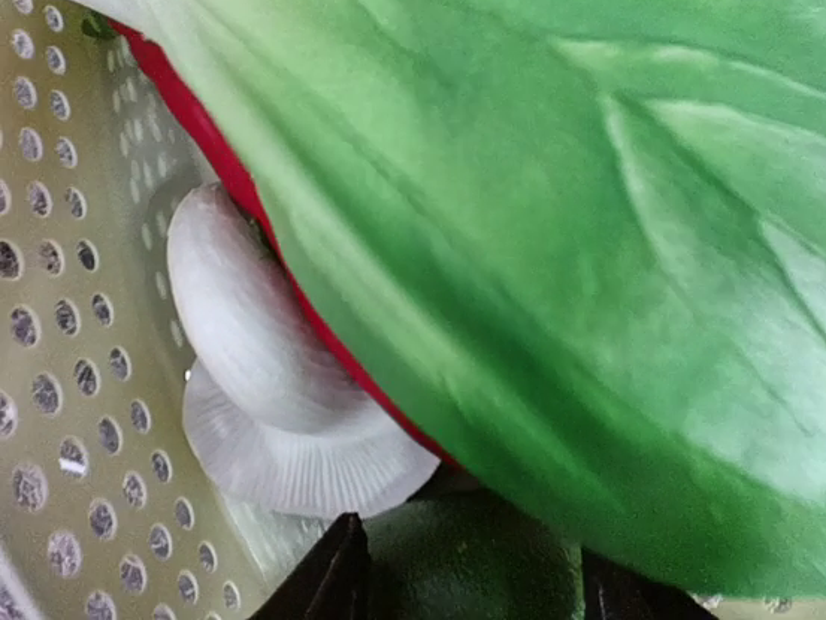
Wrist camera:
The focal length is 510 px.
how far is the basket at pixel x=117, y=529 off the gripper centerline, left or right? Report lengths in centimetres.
8.1 centimeters left, roughly.

